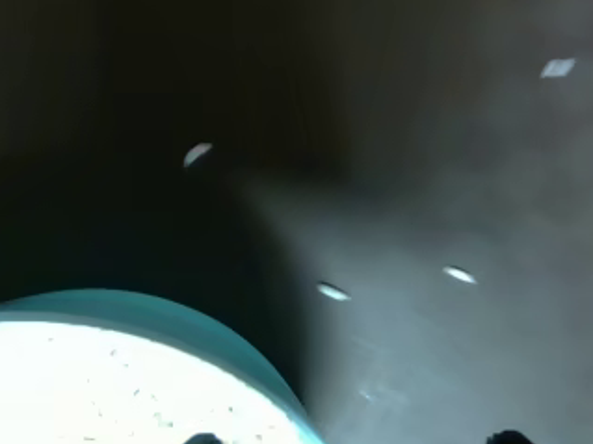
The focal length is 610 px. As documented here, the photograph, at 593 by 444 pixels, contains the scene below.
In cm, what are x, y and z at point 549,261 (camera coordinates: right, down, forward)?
(6.4, 1.0, 14.6)

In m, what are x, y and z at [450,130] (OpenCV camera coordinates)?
(0.036, -0.021, 0.138)

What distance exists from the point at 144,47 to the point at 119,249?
45mm

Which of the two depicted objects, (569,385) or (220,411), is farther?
(569,385)

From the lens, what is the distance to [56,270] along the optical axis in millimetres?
142

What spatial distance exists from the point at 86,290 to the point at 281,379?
0.164 ft

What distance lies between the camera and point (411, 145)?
13.9cm

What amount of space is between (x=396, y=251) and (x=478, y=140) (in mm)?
33

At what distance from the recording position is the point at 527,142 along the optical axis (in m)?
0.139

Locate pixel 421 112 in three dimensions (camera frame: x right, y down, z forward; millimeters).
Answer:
(29, -25, 137)

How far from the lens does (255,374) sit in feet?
0.453

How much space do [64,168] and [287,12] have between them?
2.32 inches

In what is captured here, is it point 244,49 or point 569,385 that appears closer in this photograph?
point 244,49

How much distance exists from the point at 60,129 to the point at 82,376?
2.11 inches

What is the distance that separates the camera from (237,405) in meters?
0.133

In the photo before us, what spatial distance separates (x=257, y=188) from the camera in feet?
0.457

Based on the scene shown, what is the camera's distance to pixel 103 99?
13.4 centimetres

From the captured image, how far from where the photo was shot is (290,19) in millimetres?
132

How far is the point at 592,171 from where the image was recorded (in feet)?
0.464
